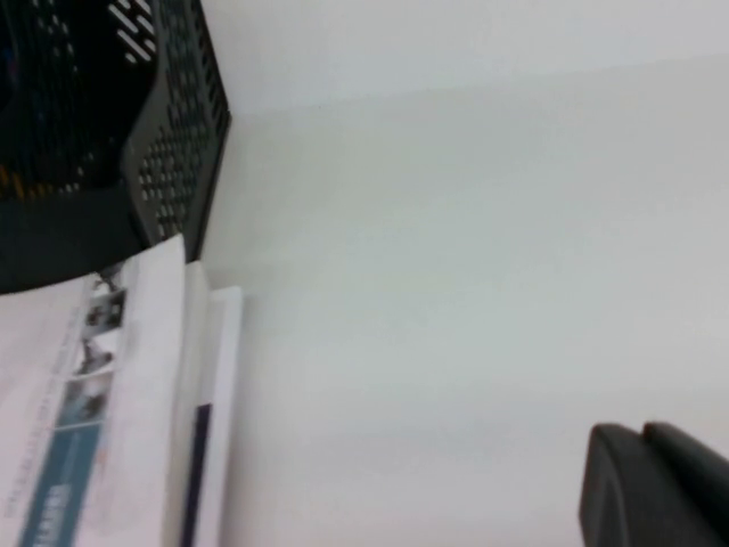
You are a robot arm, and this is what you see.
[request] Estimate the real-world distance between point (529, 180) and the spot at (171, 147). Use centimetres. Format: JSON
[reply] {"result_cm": 23.3}
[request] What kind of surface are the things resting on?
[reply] A plain white tabletop
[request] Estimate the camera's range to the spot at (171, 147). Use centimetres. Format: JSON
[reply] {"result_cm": 41.8}
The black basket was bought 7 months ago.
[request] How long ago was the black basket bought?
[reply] 7 months ago
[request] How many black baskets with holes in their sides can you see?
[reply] There is one black basket.
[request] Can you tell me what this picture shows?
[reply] A mostly bare white surface has a black perforated basket and some printed papers along its left side, with a dark gripper tip poking in at the lower right.
